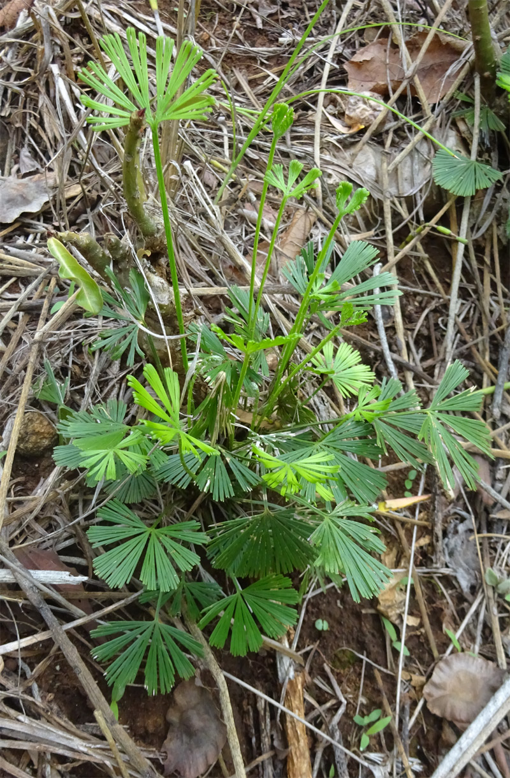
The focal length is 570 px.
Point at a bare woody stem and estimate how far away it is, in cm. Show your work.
Pixel: (136, 176)
Edges: (132, 113), (144, 236)
Apparent span = √((144 - 132)² + (236 - 113)²) = 124 px
Physical span ≈ 3.6 cm
Distance = focal length × physical span / apparent span = 570 × 3.6 / 124 = 16.5 cm
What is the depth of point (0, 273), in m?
0.245
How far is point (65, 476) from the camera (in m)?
0.216
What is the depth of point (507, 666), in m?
0.232
